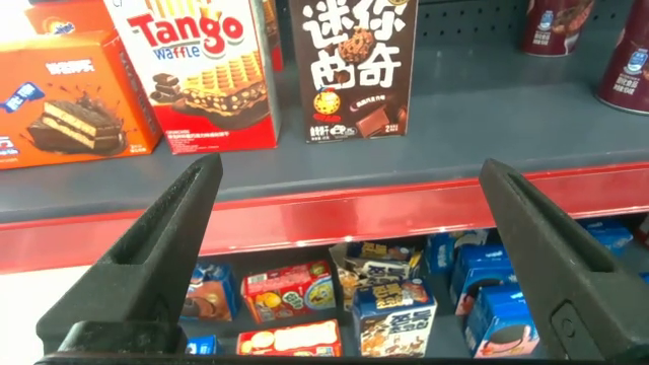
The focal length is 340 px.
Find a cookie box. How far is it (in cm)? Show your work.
Pixel: (349, 65)
Opposite edges: (300, 71), (412, 71)
Size in pixels = 412 - 300 = 112 px
True size ≈ 8.8 cm
Depth = focal length * true size / size in pixels = 340 * 8.8 / 112 = 26.7 cm
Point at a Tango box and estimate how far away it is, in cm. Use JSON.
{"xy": [208, 71], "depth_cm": 25.7}
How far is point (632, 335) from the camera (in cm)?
6.5
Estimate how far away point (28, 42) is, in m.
0.250
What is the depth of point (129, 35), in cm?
23.9
